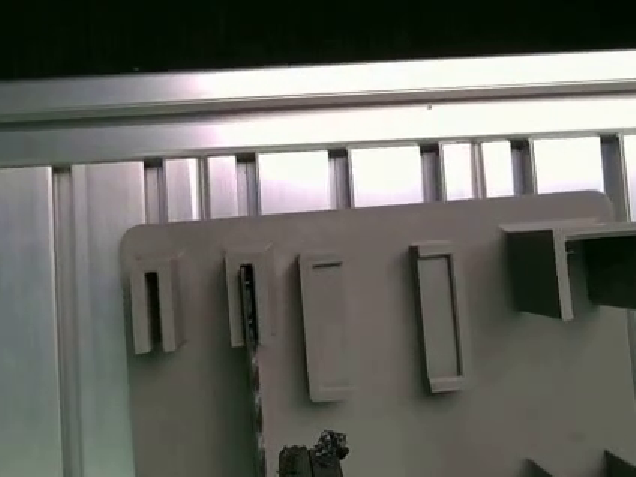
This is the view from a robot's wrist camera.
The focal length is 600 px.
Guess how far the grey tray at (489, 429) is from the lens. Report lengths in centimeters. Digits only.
26

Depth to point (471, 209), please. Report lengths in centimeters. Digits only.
26

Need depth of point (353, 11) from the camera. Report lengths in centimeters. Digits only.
104

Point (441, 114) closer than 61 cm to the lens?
yes

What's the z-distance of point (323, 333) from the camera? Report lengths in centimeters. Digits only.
24

